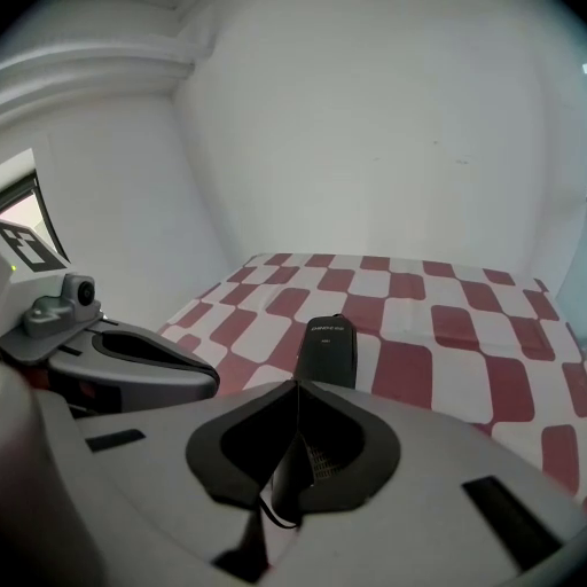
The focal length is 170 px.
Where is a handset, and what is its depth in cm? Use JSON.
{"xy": [326, 351], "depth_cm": 15.2}
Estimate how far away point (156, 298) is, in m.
1.02
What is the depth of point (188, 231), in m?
1.16
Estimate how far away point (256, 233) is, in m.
1.19
